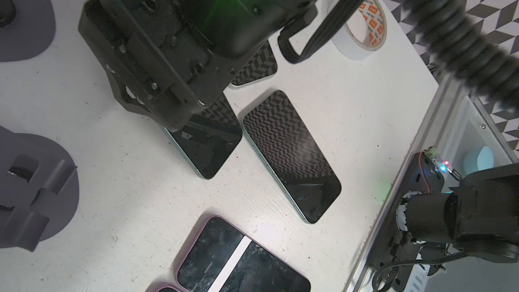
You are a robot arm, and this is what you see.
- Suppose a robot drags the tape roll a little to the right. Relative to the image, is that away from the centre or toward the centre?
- Away from the centre.
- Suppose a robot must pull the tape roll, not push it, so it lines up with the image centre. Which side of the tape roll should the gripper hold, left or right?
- Left.
